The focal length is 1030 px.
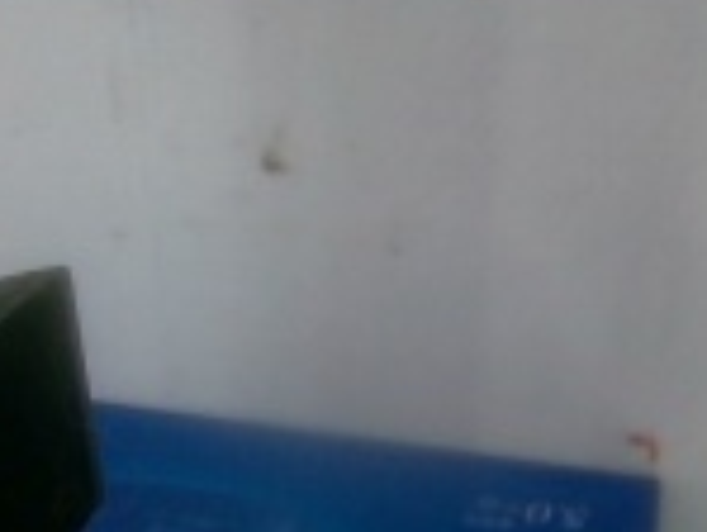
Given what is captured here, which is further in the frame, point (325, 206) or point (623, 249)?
point (325, 206)

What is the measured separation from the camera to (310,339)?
318 mm

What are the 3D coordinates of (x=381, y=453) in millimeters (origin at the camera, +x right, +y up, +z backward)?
(10, -57, -314)

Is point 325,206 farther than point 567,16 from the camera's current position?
Yes

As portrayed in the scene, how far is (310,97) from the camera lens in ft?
0.962

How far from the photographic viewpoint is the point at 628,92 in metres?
0.264

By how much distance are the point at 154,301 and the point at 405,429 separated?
0.289 feet

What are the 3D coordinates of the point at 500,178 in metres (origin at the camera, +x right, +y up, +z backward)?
(0.041, 0.024, -0.283)

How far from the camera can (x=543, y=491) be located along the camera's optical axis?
0.291m

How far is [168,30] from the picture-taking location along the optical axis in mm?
302

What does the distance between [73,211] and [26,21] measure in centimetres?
5.7

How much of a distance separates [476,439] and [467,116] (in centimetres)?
9.9

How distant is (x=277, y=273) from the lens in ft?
1.032

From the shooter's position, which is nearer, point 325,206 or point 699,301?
point 699,301

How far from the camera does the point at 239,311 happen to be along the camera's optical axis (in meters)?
0.323

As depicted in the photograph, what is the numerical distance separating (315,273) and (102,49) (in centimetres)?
8.9

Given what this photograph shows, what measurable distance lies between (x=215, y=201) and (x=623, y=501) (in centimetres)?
14.7

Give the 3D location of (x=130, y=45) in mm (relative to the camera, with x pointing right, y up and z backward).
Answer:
(-63, 63, -307)

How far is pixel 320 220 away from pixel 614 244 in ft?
0.280

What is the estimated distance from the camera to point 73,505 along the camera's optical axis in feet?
0.317

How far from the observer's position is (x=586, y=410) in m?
0.297
